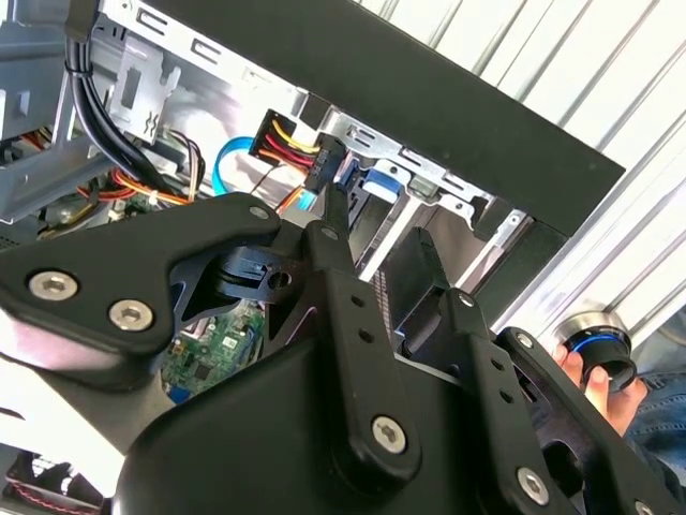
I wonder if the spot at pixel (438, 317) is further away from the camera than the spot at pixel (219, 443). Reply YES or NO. YES
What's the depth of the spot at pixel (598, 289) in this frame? 400 millimetres
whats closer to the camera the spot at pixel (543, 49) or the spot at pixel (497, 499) the spot at pixel (497, 499)
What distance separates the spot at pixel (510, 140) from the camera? 169 millimetres
